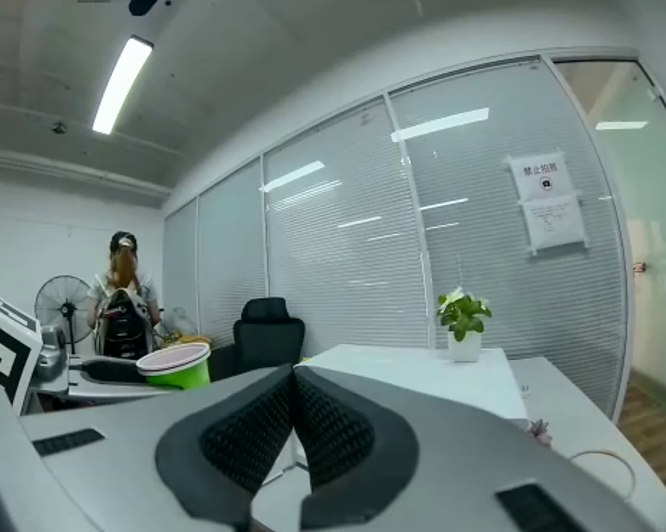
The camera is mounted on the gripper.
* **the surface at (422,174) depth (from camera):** 118.7 cm
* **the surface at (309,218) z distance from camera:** 152.7 cm
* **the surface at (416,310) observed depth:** 118.2 cm
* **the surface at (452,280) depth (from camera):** 110.7 cm
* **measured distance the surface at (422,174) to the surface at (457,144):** 27.4 cm
